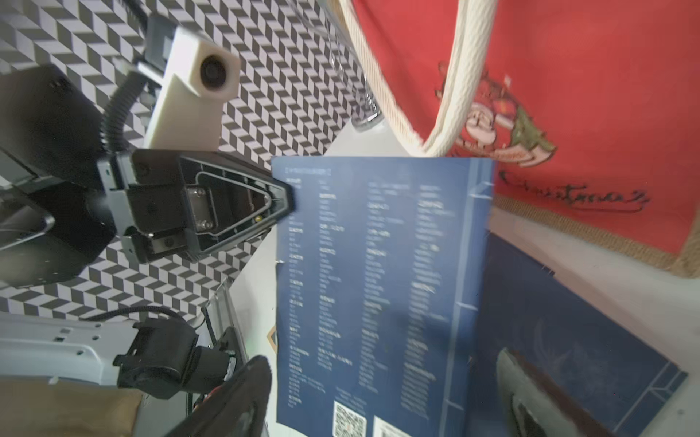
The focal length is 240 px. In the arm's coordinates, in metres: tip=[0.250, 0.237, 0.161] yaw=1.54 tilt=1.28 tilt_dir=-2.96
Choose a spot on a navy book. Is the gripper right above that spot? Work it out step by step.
Navy book: pixel (378, 264)
Going straight down, the gripper lands at: (429, 395)
Gap right in the image ≈ -0.001 m
Gap up in the image ≈ 0.053 m
Image right, in the arm's axes = (cos(yaw), sin(yaw)) = (cos(1.54), sin(1.54)) = (0.031, 1.000)
Image up, in the arm's axes = (-sin(yaw), cos(yaw)) = (-1.000, 0.031)
Move = gap right × image right + gap up × image up = -0.001 × (0.031, 1.000) + 0.053 × (-1.000, 0.031) = (-0.053, 0.001) m
Target = tip + move = (0.250, 0.237) + (-0.053, 0.001) = (0.197, 0.238) m
Distance to move = √((-0.053)² + 0.001²) = 0.053 m
Lined up (within 0.02 m)? 0.053 ≥ 0.02, so no
